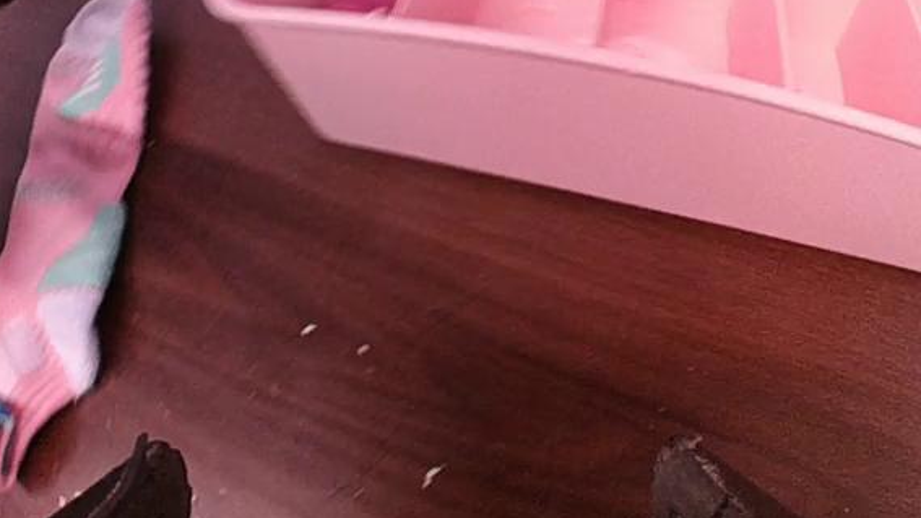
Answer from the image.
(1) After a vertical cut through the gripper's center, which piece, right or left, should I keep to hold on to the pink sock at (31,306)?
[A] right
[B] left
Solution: [B] left
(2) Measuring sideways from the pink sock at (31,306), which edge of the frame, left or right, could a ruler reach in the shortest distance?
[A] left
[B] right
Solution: [A] left
